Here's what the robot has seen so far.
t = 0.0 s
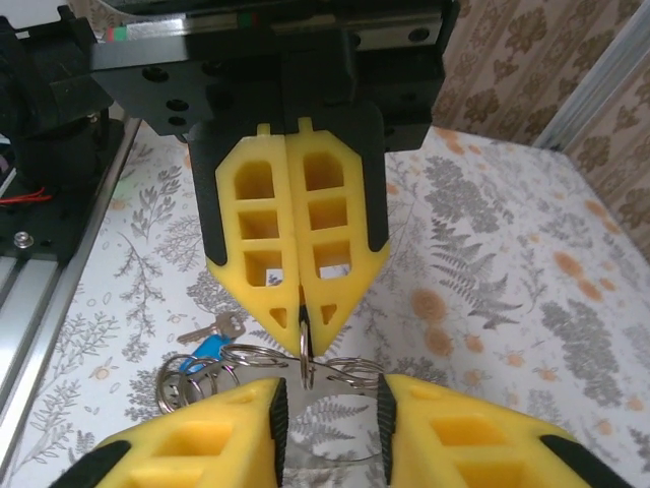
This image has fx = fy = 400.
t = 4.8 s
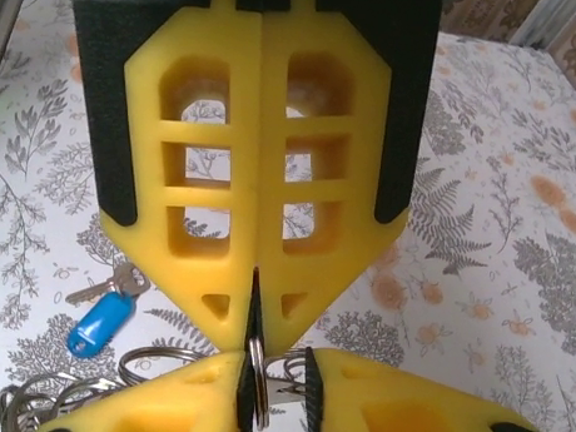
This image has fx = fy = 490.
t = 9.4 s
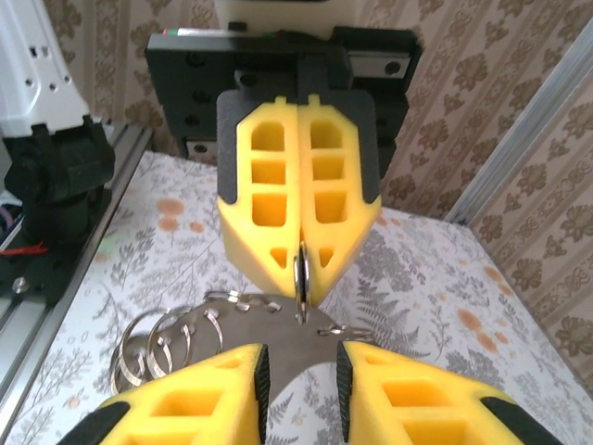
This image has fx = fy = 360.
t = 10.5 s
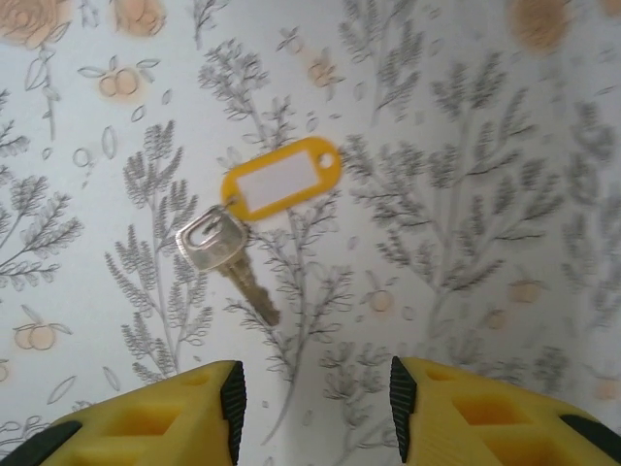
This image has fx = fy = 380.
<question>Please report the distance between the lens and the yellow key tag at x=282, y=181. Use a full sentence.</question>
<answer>Measured from the camera, the yellow key tag at x=282, y=181 is 149mm away.</answer>
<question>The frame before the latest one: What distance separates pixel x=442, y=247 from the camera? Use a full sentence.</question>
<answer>The distance between the lens and pixel x=442, y=247 is 719mm.</answer>
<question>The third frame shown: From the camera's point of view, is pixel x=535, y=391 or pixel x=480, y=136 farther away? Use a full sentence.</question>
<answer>Of the two, pixel x=480, y=136 and pixel x=535, y=391, the farther is pixel x=480, y=136.</answer>
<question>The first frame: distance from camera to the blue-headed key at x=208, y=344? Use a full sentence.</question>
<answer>Looking through the camera, the blue-headed key at x=208, y=344 is about 312mm away.</answer>
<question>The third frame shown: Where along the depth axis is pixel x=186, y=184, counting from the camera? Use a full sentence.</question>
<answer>The distance from the camera to pixel x=186, y=184 is 598mm.</answer>
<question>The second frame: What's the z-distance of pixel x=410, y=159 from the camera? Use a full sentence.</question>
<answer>Along the camera's viewing axis, pixel x=410, y=159 is 81mm out.</answer>
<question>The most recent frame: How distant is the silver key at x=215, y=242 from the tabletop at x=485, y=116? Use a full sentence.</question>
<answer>The tabletop at x=485, y=116 and the silver key at x=215, y=242 are 124mm apart.</answer>
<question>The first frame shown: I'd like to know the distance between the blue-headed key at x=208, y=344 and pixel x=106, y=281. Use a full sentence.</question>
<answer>Measured point to point, the blue-headed key at x=208, y=344 and pixel x=106, y=281 are 106mm apart.</answer>
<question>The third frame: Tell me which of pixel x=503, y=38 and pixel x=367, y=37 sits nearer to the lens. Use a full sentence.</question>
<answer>In the comparison between pixel x=503, y=38 and pixel x=367, y=37, the closer to the camera is pixel x=367, y=37.</answer>
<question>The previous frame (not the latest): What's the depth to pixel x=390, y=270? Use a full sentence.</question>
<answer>The distance between the camera and pixel x=390, y=270 comes out to 603mm.</answer>
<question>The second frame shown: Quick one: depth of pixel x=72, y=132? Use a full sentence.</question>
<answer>From the look of it, pixel x=72, y=132 is 392mm from the camera.</answer>
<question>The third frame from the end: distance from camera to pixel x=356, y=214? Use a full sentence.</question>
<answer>Pixel x=356, y=214 lies at roughly 84mm from the camera.</answer>
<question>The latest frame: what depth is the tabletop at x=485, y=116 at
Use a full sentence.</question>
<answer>The distance from the camera to the tabletop at x=485, y=116 is 160mm.</answer>
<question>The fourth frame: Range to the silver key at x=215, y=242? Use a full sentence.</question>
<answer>The camera sees the silver key at x=215, y=242 at a depth of 148mm.</answer>
